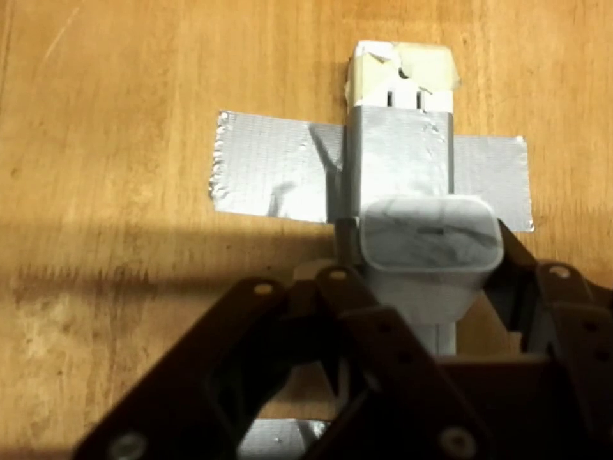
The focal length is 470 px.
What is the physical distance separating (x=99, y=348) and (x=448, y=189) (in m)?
0.17

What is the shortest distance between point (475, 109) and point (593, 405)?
0.20m

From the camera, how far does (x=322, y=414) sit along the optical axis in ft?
0.69

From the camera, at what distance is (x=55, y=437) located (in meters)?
0.21

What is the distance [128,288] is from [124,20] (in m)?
0.13

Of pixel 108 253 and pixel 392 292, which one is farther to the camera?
pixel 108 253

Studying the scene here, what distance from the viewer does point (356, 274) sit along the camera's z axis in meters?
0.13

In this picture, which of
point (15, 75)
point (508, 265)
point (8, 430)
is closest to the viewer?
point (508, 265)

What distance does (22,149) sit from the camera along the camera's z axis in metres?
0.23

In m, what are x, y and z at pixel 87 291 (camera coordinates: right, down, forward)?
(-0.098, 0.027, 0.220)

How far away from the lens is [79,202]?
0.739 feet

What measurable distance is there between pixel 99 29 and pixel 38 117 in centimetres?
5.2

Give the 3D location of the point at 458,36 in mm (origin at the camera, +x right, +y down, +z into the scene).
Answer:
(81, -103, 244)

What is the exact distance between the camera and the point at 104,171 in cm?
22.8

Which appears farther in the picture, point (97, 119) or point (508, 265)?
point (97, 119)

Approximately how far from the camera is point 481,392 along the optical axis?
0.275 feet

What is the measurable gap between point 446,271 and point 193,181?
0.14m

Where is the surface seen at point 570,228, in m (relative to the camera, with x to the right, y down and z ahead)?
(0.134, -0.001, 0.229)

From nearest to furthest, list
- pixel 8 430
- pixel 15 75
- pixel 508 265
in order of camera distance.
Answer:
1. pixel 508 265
2. pixel 8 430
3. pixel 15 75

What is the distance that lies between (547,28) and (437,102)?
9.7 cm

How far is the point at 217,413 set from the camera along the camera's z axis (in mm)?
82

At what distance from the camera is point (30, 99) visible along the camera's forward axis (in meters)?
0.23

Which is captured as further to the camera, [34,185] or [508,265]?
[34,185]
